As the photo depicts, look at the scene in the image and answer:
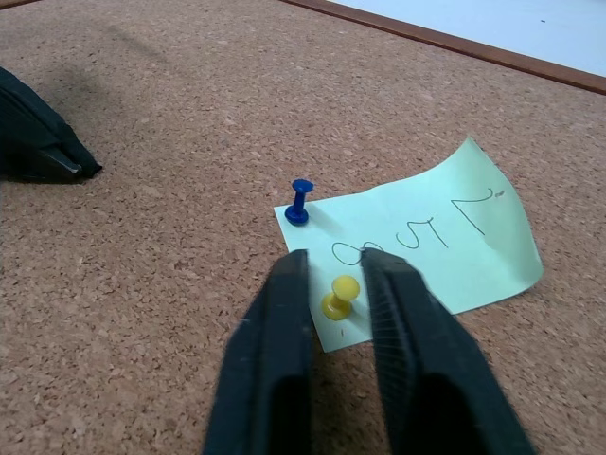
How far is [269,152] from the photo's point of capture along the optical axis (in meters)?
0.14

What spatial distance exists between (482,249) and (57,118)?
0.15 metres

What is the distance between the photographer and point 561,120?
169 mm

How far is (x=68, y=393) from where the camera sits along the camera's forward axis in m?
0.08

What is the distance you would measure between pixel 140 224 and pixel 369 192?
7.7cm

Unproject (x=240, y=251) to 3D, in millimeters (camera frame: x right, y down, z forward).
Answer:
(-17, 7, 112)

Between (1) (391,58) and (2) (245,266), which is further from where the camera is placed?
(1) (391,58)

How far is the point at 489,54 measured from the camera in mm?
211

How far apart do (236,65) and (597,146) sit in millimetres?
171

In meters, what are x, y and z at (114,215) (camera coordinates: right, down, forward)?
(-0.060, -0.004, 0.119)

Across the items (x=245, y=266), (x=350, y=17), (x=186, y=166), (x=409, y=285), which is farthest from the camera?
(x=350, y=17)

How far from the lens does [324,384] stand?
8.6 cm

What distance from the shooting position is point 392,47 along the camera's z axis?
217 mm

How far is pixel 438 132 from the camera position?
159mm

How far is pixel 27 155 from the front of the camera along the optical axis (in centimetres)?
12.1

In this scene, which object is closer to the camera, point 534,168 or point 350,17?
point 534,168

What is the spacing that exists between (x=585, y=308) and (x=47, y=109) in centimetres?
17.8

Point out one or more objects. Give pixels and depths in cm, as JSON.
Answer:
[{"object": "green note", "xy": [418, 250], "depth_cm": 11.3}, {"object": "yellow pin", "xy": [340, 298], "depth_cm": 8.9}, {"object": "blue pin", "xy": [298, 202], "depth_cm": 11.4}]
